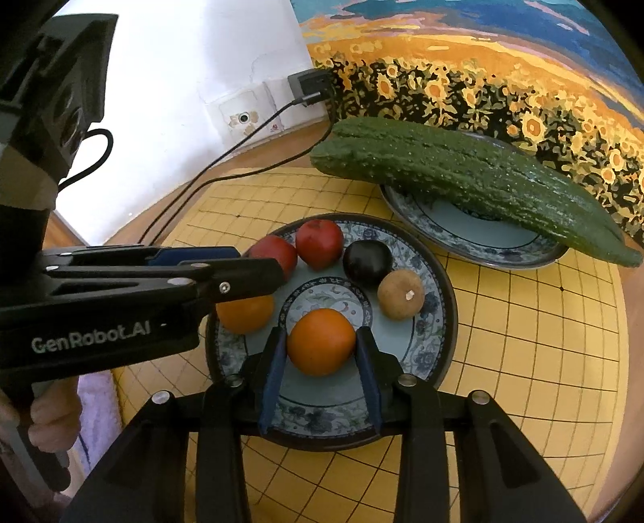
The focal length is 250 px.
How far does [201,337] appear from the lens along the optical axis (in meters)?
0.160

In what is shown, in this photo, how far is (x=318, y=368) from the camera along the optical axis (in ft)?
0.347

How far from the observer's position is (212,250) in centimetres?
13.4

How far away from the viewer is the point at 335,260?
154mm

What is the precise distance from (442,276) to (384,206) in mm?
86

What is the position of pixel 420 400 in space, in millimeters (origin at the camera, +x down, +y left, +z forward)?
(41, -31, 65)

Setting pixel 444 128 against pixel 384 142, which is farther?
pixel 444 128

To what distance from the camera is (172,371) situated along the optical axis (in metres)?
0.148

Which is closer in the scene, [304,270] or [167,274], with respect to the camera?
[167,274]

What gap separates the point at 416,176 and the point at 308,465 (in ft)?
0.578

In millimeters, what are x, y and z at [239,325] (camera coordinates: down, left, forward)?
(31, 47, 131)

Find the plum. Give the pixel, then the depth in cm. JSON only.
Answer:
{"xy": [368, 262], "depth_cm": 13.3}

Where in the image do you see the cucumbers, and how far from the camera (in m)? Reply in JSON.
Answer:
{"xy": [475, 181], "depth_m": 0.118}

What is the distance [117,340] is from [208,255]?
9.8cm

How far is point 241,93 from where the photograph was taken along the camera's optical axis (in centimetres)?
26.3

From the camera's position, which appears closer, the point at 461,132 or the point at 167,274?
the point at 167,274

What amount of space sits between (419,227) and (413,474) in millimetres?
135

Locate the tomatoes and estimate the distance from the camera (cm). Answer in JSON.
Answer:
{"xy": [320, 243], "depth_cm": 14.5}

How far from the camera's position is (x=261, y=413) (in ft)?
0.216

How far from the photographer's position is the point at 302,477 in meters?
0.096
